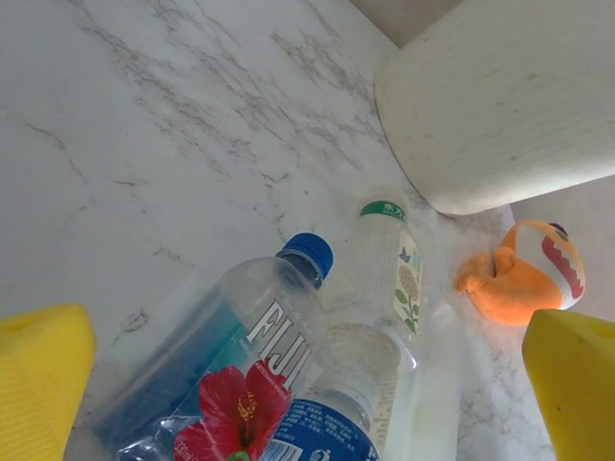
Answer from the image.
Which one are the fingertips closer to: the blue label at [313, 433] or the hibiscus-labelled bottle at [209, 400]? Return JSON.
Answer: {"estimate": "hibiscus-labelled bottle"}
